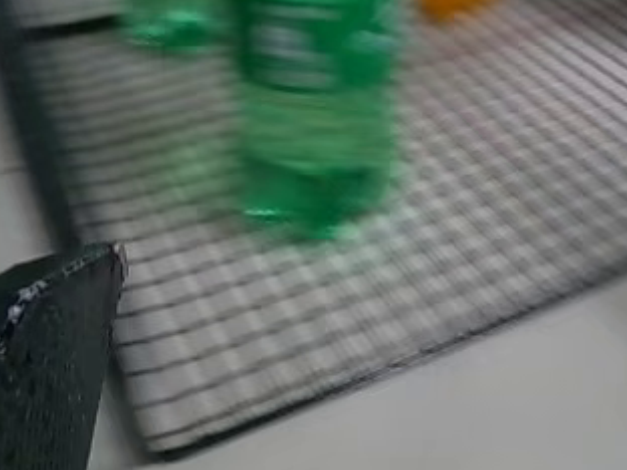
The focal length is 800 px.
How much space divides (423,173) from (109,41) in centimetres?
18.1

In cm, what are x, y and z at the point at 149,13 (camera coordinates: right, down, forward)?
(-7.8, -10.6, 37.7)

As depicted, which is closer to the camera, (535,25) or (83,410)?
(83,410)

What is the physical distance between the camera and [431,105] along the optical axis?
354 millimetres

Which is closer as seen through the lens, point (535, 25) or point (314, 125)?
point (314, 125)

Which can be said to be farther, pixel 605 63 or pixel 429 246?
pixel 605 63

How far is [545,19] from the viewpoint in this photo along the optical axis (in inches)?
16.29

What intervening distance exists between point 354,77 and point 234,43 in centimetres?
3.8

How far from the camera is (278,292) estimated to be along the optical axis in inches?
10.58

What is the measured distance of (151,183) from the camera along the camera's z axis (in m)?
0.313

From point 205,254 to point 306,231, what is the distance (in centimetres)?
3.6

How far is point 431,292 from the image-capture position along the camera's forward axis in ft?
0.881

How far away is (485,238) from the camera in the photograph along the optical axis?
0.947 feet

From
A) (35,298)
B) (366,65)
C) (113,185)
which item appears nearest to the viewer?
(35,298)

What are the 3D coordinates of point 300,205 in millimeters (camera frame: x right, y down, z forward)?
(-5, -10, 276)

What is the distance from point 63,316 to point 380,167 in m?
0.208

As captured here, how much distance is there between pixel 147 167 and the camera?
1.053 ft

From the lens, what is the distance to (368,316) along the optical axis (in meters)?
0.260

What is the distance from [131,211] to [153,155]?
3.5 centimetres

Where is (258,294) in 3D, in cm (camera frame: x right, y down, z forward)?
(-1.8, 2.0, 26.8)

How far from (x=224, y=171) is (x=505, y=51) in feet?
0.532

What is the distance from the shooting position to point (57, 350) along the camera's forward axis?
0.261 ft

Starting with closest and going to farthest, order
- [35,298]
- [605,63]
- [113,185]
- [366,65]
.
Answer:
[35,298]
[366,65]
[113,185]
[605,63]
